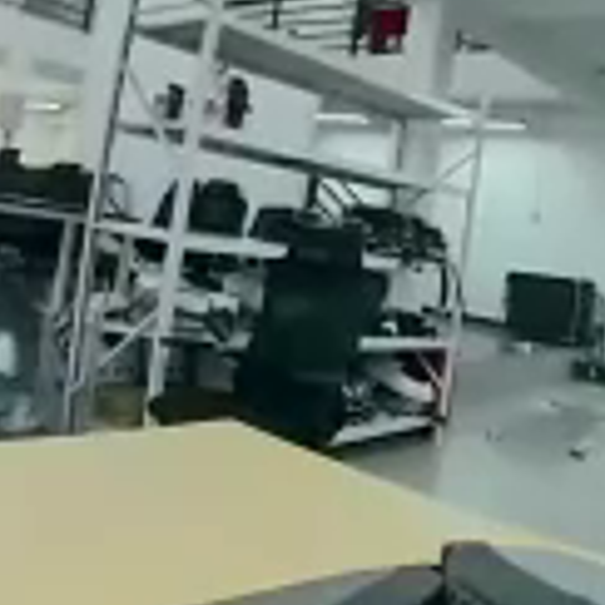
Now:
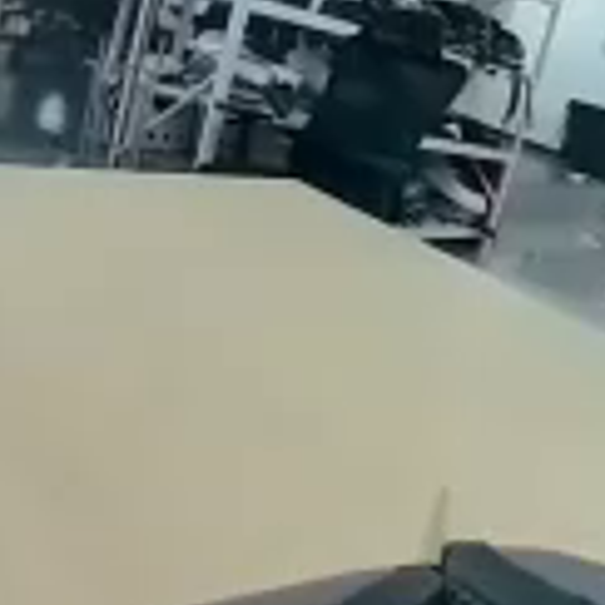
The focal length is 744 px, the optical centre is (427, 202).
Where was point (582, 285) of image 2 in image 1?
[542, 454]
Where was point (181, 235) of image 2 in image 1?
[132, 486]
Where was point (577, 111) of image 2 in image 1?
[517, 282]
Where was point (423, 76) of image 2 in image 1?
[352, 285]
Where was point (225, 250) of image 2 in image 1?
[178, 491]
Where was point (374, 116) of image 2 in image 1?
[312, 326]
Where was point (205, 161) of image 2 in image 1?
[156, 393]
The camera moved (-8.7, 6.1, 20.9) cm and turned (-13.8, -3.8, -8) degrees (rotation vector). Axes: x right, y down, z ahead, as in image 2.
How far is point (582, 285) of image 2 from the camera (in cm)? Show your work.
Match in image 1: (542, 454)
Lens distortion: too large to triangulate
Depth by eye ≈ 380.9 cm
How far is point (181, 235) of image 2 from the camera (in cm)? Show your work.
Match in image 1: (132, 486)
Lens distortion: too large to triangulate
Depth by eye ≈ 77.1 cm
